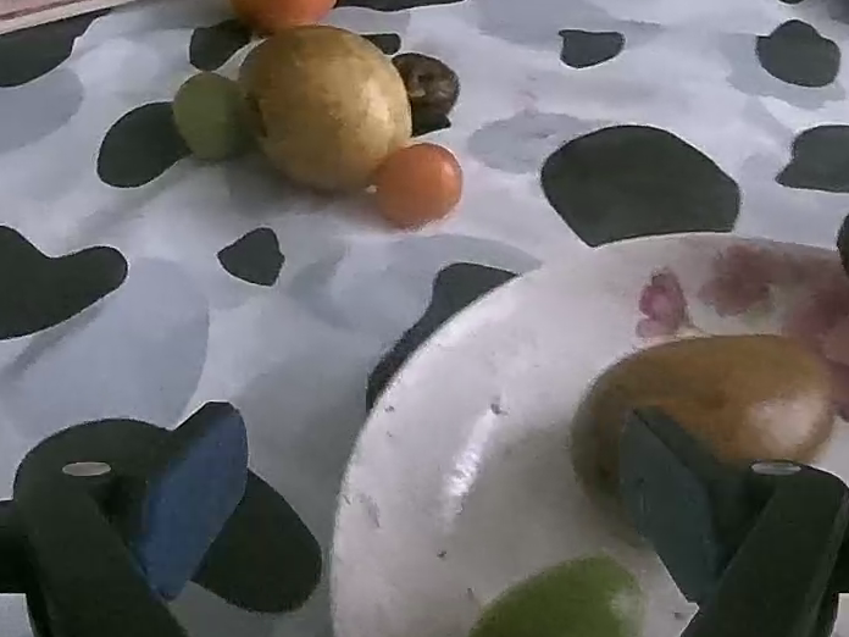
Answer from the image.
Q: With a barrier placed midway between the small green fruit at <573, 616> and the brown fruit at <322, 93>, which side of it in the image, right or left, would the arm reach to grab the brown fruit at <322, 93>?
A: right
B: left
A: B
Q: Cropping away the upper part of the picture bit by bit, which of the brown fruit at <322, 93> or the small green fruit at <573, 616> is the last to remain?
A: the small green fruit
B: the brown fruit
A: A
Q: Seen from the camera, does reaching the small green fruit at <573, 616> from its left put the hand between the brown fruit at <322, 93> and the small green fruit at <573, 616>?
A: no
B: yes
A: B
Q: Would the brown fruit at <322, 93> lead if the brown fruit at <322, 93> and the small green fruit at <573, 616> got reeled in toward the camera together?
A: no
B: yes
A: A
